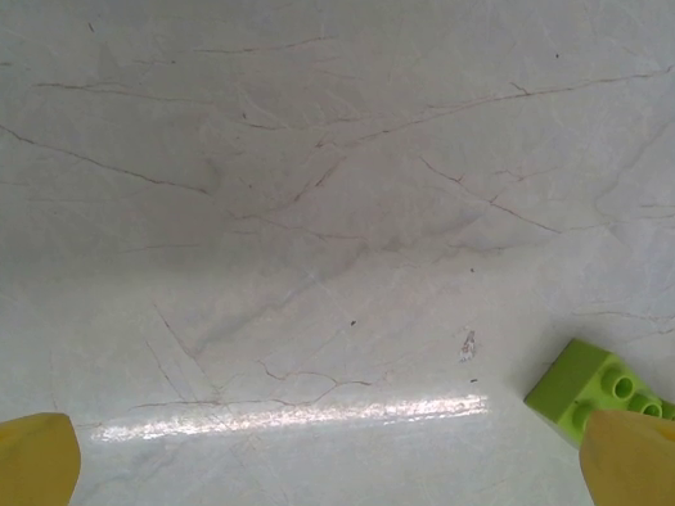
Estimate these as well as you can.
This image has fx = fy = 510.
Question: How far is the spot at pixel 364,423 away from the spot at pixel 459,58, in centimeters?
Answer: I get 12.8 cm.

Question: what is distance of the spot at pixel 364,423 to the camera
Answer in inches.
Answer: 6.9 in from the camera.

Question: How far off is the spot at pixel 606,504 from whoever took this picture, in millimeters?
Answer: Around 88 mm.

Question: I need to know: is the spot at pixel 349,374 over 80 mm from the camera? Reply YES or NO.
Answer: YES

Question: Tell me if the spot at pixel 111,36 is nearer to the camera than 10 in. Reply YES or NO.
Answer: YES

